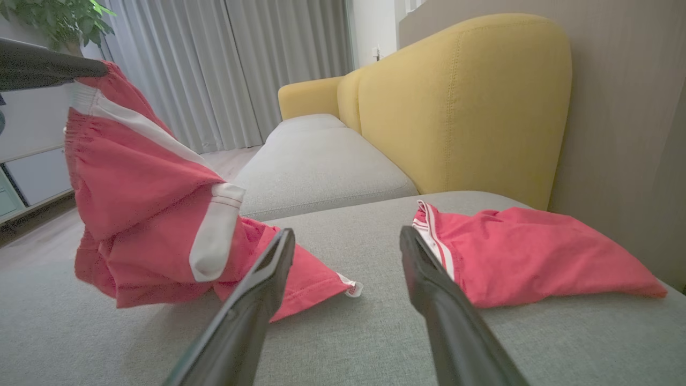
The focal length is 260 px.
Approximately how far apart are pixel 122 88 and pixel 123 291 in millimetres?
158

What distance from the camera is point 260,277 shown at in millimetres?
84

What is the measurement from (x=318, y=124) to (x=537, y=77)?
146.9 cm

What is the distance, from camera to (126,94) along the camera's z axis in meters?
0.192

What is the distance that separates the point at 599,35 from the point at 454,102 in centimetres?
29.1

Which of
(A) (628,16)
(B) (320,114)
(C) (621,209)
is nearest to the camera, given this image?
(A) (628,16)

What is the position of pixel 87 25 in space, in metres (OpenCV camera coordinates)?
(-2.532, -1.875, 2.419)

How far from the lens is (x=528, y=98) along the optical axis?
547 millimetres

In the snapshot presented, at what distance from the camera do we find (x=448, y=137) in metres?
0.592

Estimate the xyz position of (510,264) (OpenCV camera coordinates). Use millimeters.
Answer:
(158, 46, 248)

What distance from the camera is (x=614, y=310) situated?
21.6cm

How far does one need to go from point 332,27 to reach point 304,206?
345.4 cm

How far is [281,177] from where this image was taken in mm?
759

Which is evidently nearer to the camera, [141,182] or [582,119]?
[141,182]

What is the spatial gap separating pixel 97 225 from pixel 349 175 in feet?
1.897

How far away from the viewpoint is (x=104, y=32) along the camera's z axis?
2684 millimetres

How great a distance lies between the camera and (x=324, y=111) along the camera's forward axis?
2730 mm

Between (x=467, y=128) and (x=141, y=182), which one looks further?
(x=467, y=128)

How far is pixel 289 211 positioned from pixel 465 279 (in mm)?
476

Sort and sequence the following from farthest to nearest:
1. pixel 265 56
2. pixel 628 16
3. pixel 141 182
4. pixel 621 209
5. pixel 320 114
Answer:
pixel 265 56 → pixel 320 114 → pixel 621 209 → pixel 628 16 → pixel 141 182

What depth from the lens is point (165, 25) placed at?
292.0 centimetres

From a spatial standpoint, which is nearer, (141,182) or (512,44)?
(141,182)

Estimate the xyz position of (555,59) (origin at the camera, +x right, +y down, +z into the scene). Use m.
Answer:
(0.432, -0.318, 0.520)
